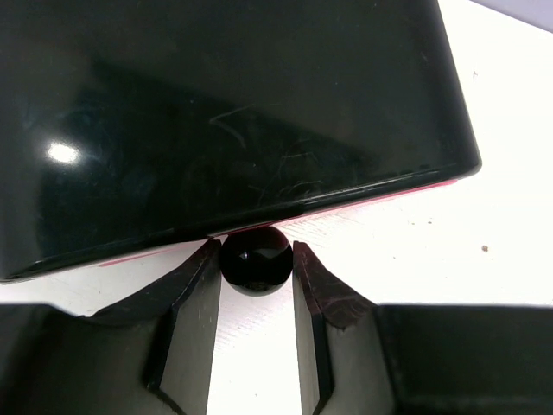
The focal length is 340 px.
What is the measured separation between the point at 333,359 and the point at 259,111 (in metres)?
0.085

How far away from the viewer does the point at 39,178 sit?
4.47 inches

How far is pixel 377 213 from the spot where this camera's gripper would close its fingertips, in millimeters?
182

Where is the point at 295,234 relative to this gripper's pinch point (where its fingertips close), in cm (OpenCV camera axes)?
(2.8, 0.4, 14.7)

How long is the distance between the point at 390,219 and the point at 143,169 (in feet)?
0.788

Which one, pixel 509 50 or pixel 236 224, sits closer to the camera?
pixel 236 224

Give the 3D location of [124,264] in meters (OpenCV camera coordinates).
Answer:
(-0.124, 0.045, 0.288)

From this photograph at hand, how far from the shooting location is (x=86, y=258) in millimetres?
114

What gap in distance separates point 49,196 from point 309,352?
0.320ft

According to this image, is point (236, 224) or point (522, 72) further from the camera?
point (522, 72)

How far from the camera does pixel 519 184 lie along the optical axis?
308mm

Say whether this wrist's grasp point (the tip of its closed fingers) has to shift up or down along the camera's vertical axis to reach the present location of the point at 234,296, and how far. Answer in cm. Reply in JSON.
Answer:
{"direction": "down", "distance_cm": 5.6}

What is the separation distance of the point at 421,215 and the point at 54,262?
0.282m

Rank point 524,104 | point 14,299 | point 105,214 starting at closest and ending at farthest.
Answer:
point 105,214, point 14,299, point 524,104

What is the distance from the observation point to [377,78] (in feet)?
0.390

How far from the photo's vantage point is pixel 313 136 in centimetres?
11.7

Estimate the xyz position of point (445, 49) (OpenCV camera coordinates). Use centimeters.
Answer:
(6.5, -6.0, 12.5)

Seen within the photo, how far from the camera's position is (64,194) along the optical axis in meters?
0.113

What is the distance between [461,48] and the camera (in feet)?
1.034

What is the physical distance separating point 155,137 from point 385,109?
0.081m

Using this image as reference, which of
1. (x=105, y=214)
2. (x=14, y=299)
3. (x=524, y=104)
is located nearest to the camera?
(x=105, y=214)

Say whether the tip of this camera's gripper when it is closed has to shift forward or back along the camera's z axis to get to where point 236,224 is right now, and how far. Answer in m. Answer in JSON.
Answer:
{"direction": "back", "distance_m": 0.033}

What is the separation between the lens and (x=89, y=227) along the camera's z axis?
113 millimetres

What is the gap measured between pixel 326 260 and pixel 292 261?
15.8cm

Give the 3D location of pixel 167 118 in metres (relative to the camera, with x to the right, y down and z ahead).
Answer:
(-0.035, -0.032, 0.116)

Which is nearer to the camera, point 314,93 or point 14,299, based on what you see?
point 314,93

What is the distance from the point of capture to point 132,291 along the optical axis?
0.941 feet
